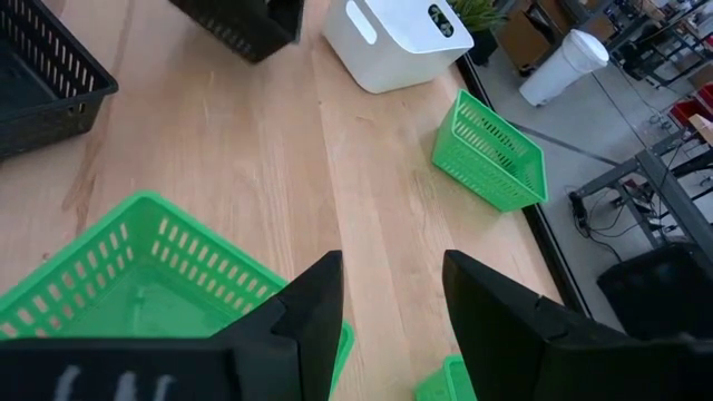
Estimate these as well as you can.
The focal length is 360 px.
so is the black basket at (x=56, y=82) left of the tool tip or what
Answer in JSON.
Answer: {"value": true}
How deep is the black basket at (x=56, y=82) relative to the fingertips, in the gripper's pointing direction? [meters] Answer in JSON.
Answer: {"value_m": 0.168}
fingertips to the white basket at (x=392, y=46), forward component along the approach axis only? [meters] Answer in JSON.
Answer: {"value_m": 0.339}
